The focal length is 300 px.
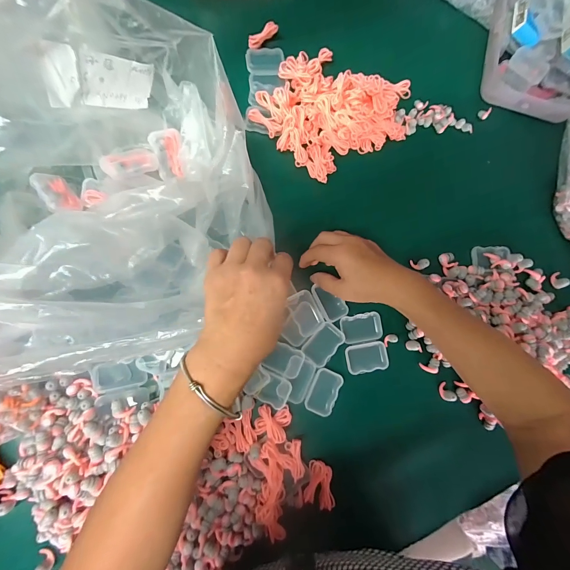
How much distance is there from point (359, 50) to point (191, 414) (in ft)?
2.178

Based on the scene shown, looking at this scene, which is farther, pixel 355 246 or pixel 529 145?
pixel 529 145

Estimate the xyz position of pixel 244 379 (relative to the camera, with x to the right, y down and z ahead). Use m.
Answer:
(-0.032, 0.075, 0.237)

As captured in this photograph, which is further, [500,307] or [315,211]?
[315,211]

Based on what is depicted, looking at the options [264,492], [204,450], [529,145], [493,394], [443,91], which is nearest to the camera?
[204,450]

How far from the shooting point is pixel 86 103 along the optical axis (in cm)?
29.7

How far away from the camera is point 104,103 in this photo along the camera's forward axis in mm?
308

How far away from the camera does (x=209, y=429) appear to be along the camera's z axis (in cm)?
22.5

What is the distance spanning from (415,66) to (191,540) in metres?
0.807

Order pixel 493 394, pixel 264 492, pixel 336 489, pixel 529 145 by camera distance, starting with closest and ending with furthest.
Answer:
pixel 493 394
pixel 264 492
pixel 336 489
pixel 529 145

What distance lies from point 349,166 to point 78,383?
0.464 metres

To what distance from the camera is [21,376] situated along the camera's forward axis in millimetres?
233

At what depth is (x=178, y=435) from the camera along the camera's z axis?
22.0 centimetres

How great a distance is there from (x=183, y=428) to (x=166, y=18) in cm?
35.9

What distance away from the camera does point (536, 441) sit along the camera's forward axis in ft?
0.881

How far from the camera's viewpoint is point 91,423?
31.8 centimetres

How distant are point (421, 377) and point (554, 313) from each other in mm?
221

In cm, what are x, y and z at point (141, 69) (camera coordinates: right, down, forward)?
(-14.6, -21.9, 30.3)

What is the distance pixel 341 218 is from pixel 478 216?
21.1cm

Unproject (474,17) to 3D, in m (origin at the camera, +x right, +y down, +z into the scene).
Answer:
(0.313, -0.441, 0.492)

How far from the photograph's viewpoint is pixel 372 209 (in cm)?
48.5

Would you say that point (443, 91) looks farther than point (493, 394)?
Yes

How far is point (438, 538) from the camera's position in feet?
2.172
